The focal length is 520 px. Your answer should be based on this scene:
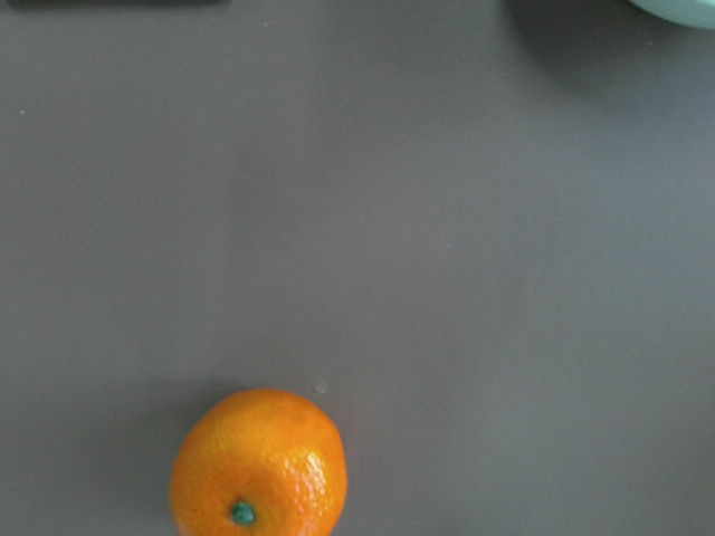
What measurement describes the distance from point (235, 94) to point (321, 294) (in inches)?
4.05

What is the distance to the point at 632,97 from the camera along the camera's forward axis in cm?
22.7

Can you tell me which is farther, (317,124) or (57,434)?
(57,434)

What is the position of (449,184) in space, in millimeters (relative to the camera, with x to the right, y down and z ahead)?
(41, -37, 236)

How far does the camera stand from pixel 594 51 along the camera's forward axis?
0.227 meters

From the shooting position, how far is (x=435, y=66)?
0.769 feet

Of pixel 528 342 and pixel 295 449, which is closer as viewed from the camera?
pixel 295 449

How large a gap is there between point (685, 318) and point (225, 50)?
0.798 ft

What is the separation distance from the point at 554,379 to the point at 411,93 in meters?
0.146

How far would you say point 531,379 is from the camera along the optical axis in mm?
236

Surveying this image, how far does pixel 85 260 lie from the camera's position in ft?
0.839

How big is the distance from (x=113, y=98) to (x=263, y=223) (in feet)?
0.313

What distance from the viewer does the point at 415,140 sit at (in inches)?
9.32

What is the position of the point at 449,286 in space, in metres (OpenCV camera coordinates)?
(0.042, 0.009, 0.238)

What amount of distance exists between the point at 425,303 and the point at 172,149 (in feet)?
0.464

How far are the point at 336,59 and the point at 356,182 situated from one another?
57 millimetres

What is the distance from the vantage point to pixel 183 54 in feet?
0.806

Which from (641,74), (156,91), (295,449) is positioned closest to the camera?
(295,449)

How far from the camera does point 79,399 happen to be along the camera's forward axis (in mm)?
259

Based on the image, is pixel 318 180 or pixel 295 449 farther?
pixel 318 180

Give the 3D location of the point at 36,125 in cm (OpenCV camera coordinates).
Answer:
(-16.0, -7.0, 25.5)

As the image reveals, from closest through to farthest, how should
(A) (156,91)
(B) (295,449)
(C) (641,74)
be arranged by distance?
1. (B) (295,449)
2. (C) (641,74)
3. (A) (156,91)

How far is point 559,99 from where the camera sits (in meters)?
0.230
